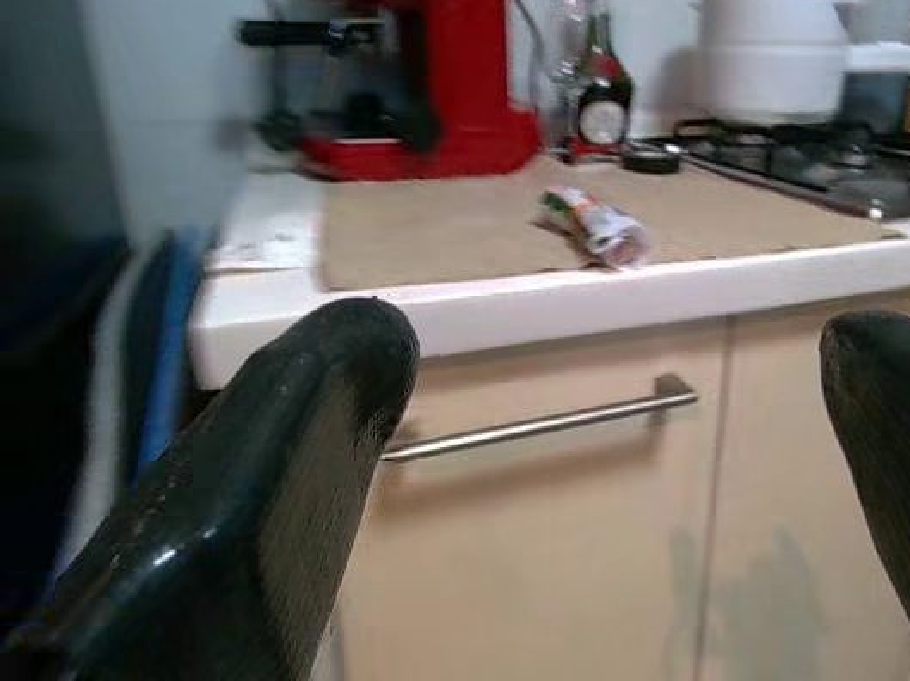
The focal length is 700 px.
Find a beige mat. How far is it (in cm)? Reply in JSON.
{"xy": [515, 219], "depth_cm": 55.3}
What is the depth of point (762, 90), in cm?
85.1
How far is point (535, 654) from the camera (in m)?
0.515
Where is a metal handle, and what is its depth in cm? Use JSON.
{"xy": [542, 422], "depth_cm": 44.2}
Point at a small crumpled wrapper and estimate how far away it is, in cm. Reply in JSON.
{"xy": [589, 222], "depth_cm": 46.0}
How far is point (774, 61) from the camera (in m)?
0.841
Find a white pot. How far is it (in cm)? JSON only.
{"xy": [774, 36], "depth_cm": 83.7}
